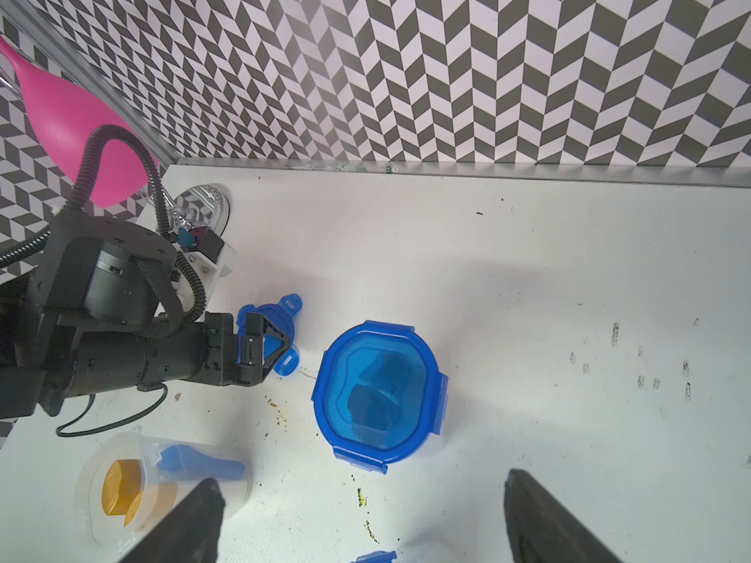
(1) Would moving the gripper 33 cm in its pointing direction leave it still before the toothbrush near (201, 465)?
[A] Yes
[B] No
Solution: B
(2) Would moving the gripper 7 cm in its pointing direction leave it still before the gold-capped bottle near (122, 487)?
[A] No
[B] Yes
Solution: B
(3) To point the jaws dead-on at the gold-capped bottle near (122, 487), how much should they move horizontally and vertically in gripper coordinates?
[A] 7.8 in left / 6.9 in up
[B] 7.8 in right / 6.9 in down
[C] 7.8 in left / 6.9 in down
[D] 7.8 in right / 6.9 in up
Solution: C
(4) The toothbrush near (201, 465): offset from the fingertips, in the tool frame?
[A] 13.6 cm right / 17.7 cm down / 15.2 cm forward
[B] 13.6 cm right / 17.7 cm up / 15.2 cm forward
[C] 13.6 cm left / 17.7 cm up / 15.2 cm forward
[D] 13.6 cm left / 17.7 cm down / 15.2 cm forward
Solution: D
